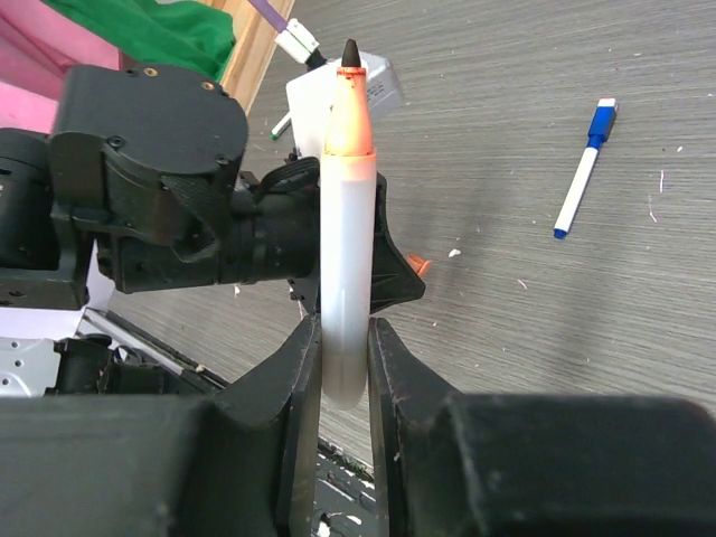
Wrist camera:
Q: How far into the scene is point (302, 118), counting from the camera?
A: approximately 23.5 cm
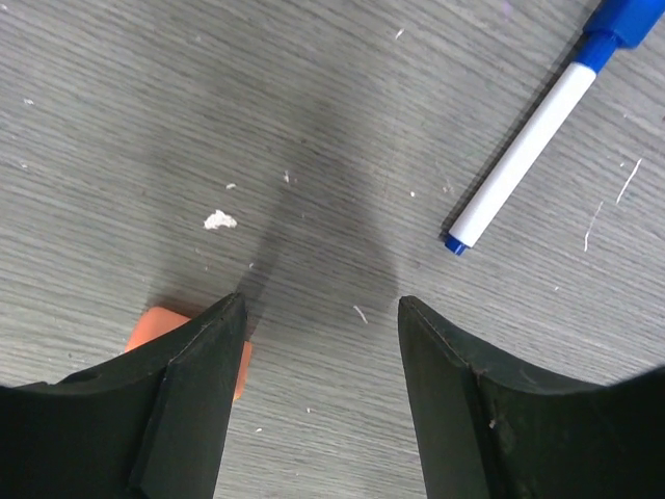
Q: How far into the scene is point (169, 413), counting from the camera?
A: approximately 7.8 cm
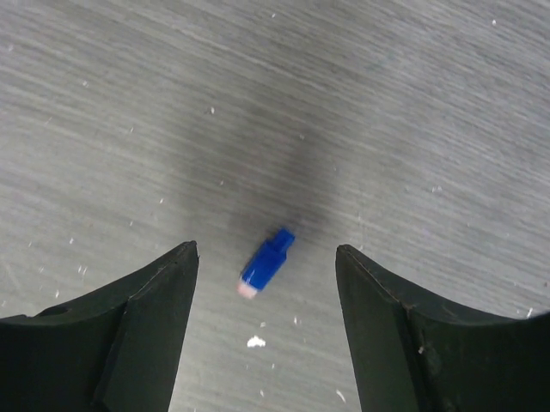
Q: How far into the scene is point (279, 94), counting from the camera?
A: approximately 15.7 cm
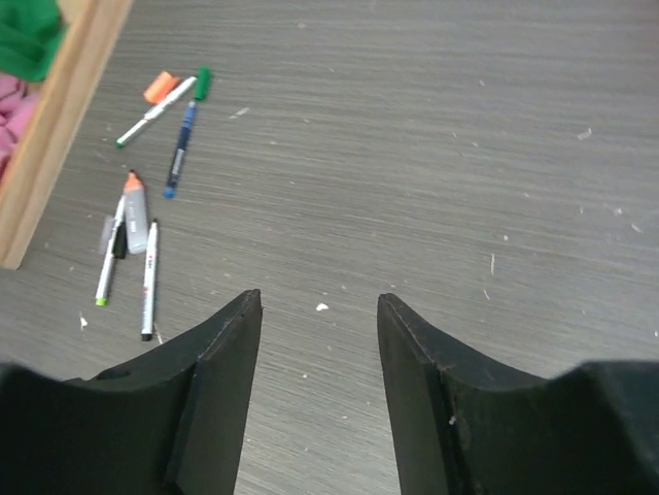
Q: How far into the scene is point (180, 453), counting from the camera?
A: approximately 6.7 cm
